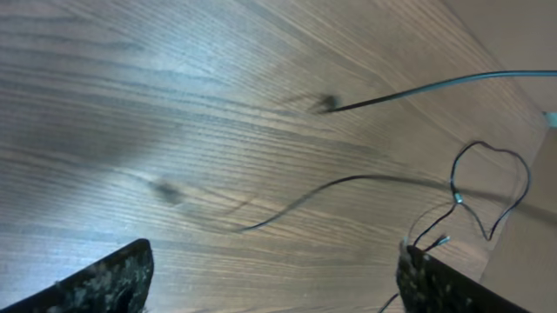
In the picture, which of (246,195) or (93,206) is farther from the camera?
(246,195)

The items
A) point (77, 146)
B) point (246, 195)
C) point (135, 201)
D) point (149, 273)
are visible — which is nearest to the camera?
point (149, 273)

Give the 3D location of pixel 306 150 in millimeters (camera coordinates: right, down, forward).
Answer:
(37, -8, 386)

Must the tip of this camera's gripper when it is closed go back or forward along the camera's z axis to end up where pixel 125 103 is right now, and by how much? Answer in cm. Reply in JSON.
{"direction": "forward", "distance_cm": 17.6}

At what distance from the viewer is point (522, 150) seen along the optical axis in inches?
27.78

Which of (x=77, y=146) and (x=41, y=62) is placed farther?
(x=77, y=146)

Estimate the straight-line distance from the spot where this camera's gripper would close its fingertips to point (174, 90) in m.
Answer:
0.24

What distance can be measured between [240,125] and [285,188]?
0.11m

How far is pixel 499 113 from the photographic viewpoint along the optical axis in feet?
1.99

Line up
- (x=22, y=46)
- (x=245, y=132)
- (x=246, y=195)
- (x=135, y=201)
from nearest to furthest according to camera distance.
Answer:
(x=22, y=46) < (x=135, y=201) < (x=245, y=132) < (x=246, y=195)

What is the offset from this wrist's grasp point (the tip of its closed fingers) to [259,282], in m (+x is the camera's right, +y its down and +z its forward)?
(-0.027, 0.146, 0.310)

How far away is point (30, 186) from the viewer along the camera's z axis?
25.1 centimetres

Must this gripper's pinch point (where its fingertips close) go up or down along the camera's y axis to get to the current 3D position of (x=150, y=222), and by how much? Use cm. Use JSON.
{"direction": "down", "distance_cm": 3.8}

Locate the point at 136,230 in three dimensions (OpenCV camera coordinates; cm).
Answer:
(-15.6, 8.0, 30.5)

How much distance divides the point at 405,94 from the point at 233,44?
0.29 meters

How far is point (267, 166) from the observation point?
0.36 metres

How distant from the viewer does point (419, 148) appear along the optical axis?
1.652 ft

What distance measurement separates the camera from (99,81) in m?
0.26

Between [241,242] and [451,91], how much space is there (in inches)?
17.64

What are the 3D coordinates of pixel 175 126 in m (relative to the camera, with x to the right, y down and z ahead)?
(-0.110, -0.032, 0.298)

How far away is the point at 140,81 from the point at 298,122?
18.9cm

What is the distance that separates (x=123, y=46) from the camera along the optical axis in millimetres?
258

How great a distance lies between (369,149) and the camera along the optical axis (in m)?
0.44

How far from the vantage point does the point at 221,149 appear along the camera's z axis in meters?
0.33

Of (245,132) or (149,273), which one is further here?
(245,132)

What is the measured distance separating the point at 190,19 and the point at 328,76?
0.18 meters

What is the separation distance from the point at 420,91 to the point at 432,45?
0.245ft
